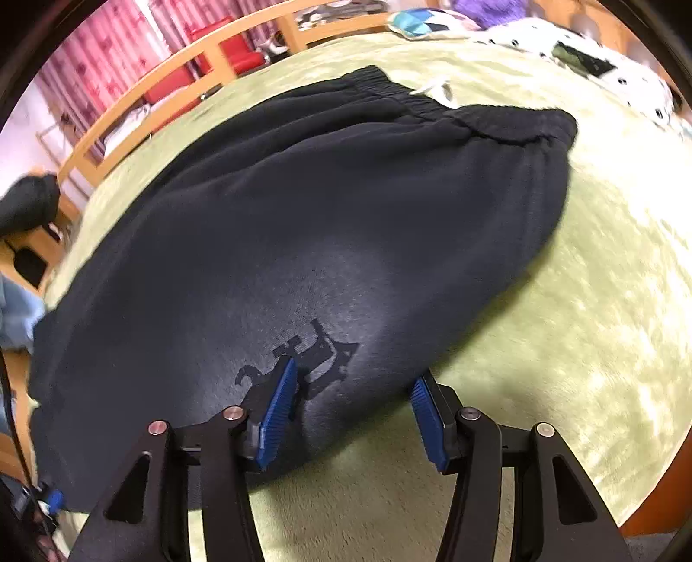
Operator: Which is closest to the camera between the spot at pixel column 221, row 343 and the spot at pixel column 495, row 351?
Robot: the spot at pixel column 495, row 351
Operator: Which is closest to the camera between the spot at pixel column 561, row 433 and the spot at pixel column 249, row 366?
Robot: the spot at pixel column 561, row 433
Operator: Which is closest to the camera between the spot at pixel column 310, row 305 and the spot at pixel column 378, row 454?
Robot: the spot at pixel column 378, row 454
